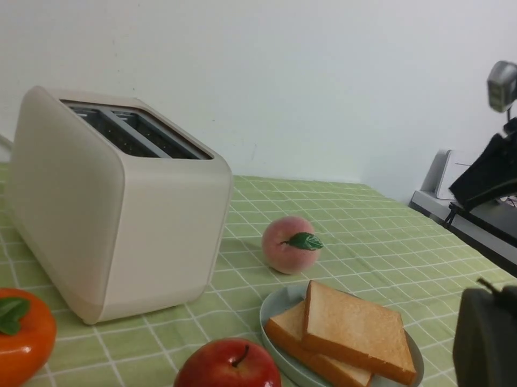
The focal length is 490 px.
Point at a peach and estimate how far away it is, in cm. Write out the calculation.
Pixel: (292, 245)
Edges: (276, 220), (303, 269)
Size in the image = √((303 − 276)² + (269 − 220)²) = 56 px
True size ≈ 7.4 cm
Distance from the camera = focal length × true size / size in the image = 490 × 7.4 / 56 = 64.8 cm
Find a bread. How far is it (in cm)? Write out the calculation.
Pixel: (355, 332)
Edges: (304, 313), (409, 350)
Size in the image = √((409 − 304)² + (350 − 313)²) = 111 px
True size ≈ 11.9 cm
Distance from the camera = focal length × true size / size in the image = 490 × 11.9 / 111 = 52.5 cm
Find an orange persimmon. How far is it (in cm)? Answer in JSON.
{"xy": [5, 319], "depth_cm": 34.2}
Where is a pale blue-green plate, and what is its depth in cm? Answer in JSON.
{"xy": [287, 296], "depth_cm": 57.8}
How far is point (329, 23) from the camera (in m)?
0.926
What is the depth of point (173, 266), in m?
0.452
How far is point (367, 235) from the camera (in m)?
0.892
